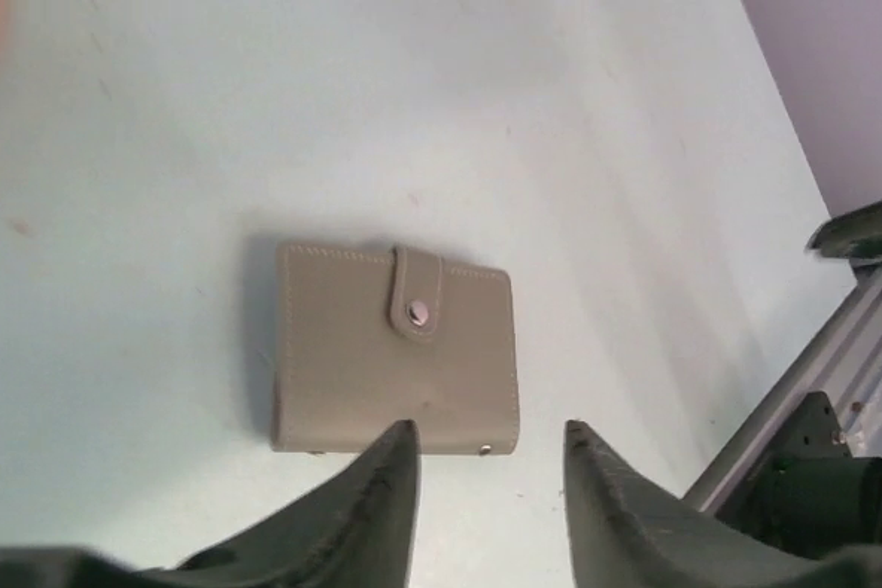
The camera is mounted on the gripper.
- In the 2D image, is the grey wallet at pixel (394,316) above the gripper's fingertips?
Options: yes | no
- yes
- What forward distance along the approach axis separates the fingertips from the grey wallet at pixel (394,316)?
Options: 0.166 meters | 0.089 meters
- 0.089 meters
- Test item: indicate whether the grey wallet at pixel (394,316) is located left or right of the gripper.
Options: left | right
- left
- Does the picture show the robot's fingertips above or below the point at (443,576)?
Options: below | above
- above
